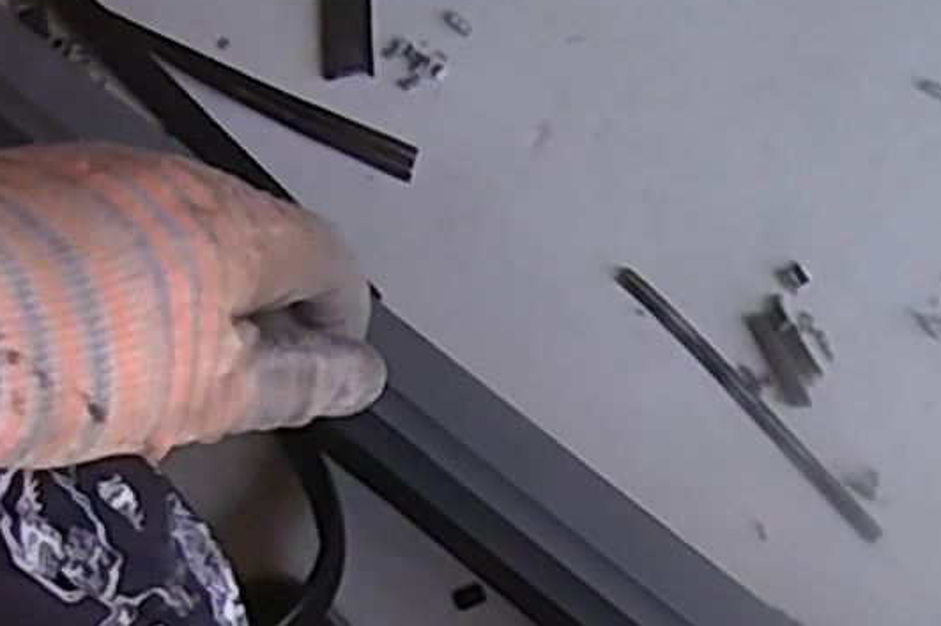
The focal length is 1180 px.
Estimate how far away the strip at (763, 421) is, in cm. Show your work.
Opposite edges: (620, 268), (878, 538)
Actual size ≈ 22.8 cm
Size in pixels = √((878 − 620)² + (538 − 268)²) = 373 px
Distance from the camera = focal length × actual size / size in pixels = 1180 × 22.8 / 373 = 72.1 cm
